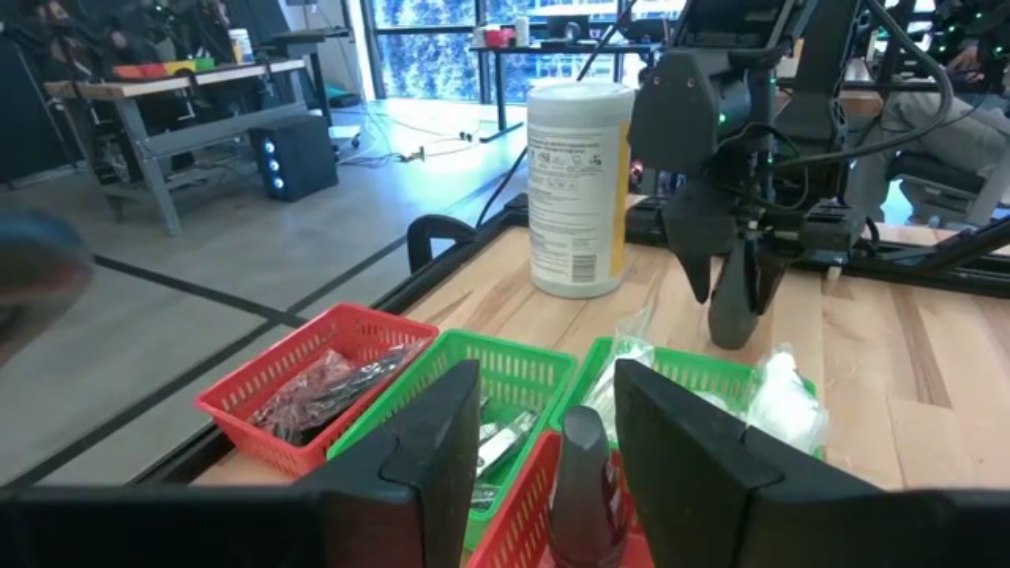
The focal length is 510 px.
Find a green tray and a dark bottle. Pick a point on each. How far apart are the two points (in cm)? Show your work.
Green tray: at (527, 373), depth ~ 39.8 cm
Dark bottle: at (587, 518), depth ~ 24.7 cm
Difference across the image ~ 5.1 cm
Depth difference = 39.8 - 24.7 = 15.1 cm
Distance = sqrt(difference across the image**2 + depth difference**2) = sqrt(5.1**2 + 15.1**2) = 15.9 cm
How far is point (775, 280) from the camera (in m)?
0.414
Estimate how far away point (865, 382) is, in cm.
42.4
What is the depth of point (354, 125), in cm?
492.5
